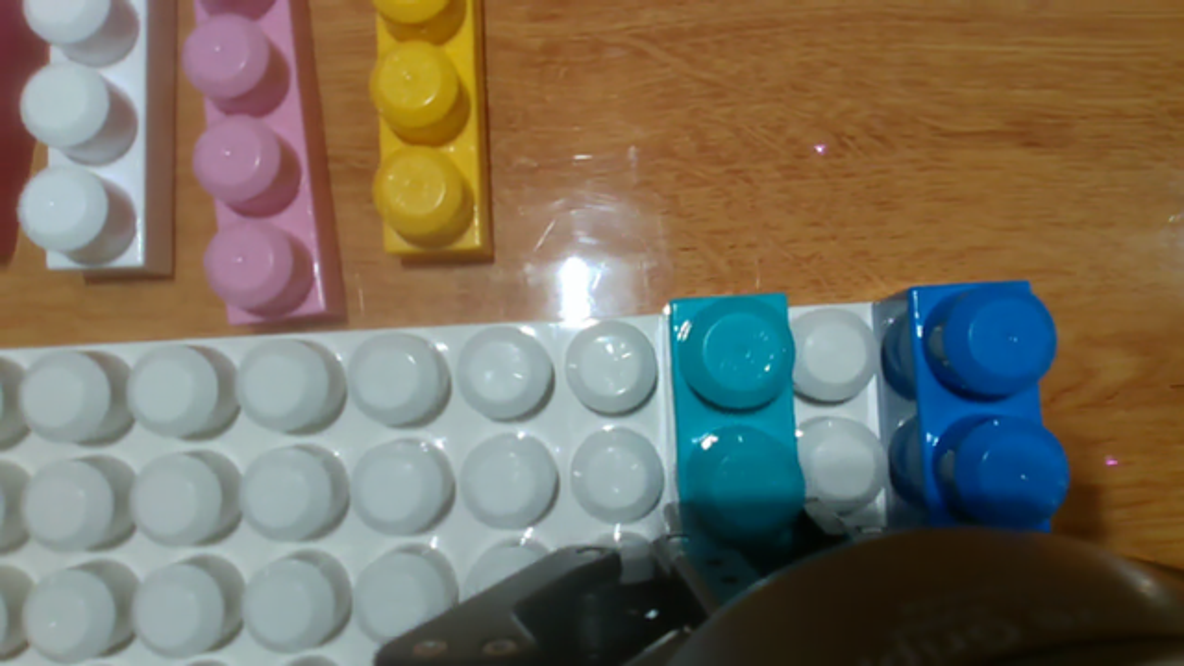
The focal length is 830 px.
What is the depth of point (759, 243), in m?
0.278
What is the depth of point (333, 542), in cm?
24.8
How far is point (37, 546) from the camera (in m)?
0.248
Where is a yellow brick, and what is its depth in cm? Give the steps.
Pixel: (437, 213)
Edge pixels: (382, 131), (486, 127)
Size in pixels = √((486 − 382)² + (131 − 127)²) = 104 px
Real size ≈ 3.2 cm
Distance = focal length × real size ÷ size in pixels = 830 × 3.2 ÷ 104 = 25.5 cm
